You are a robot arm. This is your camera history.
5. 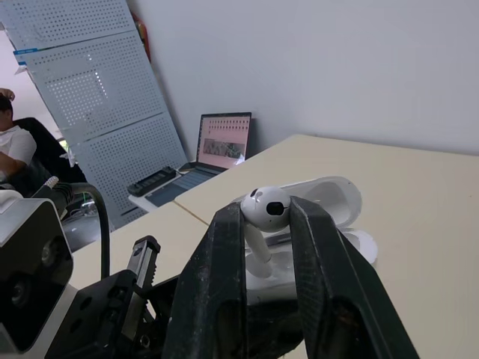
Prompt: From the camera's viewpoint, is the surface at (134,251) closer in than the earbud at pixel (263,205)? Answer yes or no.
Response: no

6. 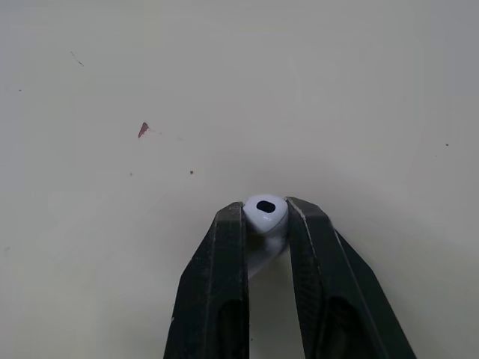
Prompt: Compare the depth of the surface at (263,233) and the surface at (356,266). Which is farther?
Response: the surface at (263,233)

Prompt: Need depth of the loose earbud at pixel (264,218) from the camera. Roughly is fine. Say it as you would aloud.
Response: three inches

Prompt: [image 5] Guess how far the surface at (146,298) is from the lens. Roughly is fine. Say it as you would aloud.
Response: six inches

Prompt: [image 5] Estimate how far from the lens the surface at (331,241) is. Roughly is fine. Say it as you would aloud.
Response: three inches

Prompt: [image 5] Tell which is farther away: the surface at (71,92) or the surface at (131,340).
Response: the surface at (71,92)

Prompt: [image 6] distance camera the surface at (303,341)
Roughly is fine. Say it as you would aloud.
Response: three inches

